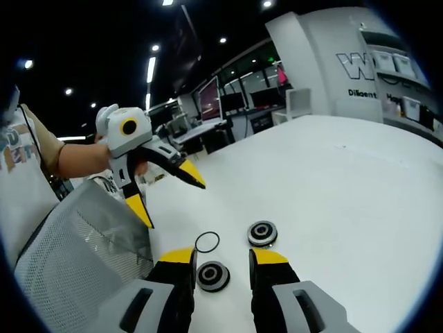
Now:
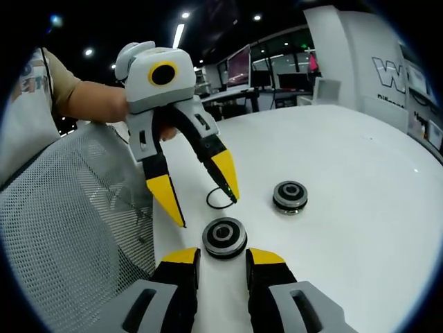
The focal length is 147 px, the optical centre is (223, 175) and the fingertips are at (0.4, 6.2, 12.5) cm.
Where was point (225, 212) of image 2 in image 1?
[210, 255]
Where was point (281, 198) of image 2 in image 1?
[254, 239]
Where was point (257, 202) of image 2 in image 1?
[236, 242]
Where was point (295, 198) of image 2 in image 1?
[266, 236]
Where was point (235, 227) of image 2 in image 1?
[218, 268]
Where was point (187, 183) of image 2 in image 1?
[175, 231]
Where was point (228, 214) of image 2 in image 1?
[212, 258]
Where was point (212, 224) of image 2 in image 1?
[200, 268]
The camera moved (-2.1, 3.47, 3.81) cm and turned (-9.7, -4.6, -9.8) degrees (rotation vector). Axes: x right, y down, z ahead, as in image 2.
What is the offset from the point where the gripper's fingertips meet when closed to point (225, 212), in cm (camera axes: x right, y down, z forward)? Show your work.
In image 1: (210, 255)
Lens distortion: too large to triangulate
Depth ≈ 17.4 cm
Right of the camera = (x − centre x) × depth ÷ focal length = (225 − 223) × 17.4 ÷ 147 = 0.2 cm
Down from the camera = (y − centre y) × depth ÷ focal length = (212 − 175) × 17.4 ÷ 147 = 4.4 cm
Offset = (right, down, depth) − fingertips = (0.2, 4.4, 17.4) − (0.4, 6.2, 12.5) = (-0.2, -1.8, 4.9) cm
Would the fingertips close on that exact spot? no
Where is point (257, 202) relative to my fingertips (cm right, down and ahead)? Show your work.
In image 1: (236, 242)
Lens distortion: too large to triangulate
Depth ≈ 17.8 cm
Right of the camera ≈ 4.3 cm
Down from the camera ≈ 3.3 cm
Offset = (right, down, depth) − fingertips = (4.3, 3.3, 17.8) − (0.4, 6.2, 12.5) = (3.9, -2.9, 5.3) cm
Would the fingertips close on that exact spot? no
